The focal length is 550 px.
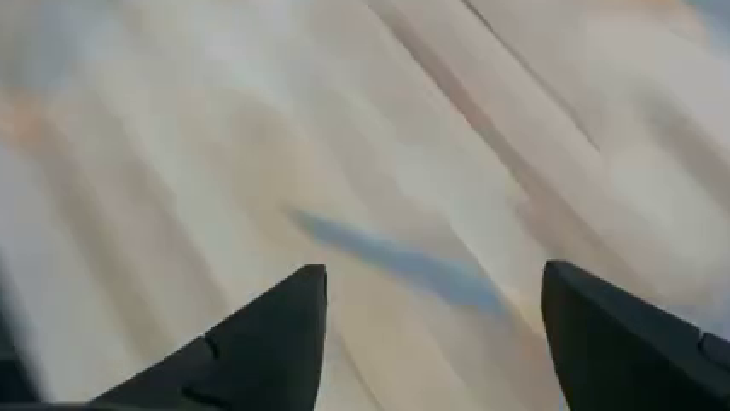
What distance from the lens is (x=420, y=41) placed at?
1.104ft

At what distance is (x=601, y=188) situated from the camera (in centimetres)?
28.6

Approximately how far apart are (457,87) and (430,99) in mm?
17

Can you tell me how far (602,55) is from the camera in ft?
0.982

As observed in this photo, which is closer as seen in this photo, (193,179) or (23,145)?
(193,179)

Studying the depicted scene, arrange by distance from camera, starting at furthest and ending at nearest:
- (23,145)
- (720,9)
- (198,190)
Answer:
(23,145) > (198,190) > (720,9)

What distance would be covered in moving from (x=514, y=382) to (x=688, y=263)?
0.345 feet

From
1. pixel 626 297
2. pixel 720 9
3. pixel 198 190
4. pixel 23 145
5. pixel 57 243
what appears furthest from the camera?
pixel 23 145

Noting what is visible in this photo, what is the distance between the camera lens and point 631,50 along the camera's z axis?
29.5cm

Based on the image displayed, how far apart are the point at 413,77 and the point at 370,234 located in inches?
3.84

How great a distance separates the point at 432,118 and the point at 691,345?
0.867ft

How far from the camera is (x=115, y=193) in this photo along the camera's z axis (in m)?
0.387

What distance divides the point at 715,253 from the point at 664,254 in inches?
0.92

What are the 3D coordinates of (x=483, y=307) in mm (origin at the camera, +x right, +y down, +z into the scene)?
(63, 54, 294)

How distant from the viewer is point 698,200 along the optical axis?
0.270 m

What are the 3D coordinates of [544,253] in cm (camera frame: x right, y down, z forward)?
(9.5, 2.5, 28.9)

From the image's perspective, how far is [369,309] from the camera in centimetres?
31.4

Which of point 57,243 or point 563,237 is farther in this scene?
point 57,243

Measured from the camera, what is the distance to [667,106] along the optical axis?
0.929 feet

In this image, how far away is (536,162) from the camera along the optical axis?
0.983 ft

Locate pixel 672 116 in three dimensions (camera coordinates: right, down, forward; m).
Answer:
(0.161, -0.046, 0.281)
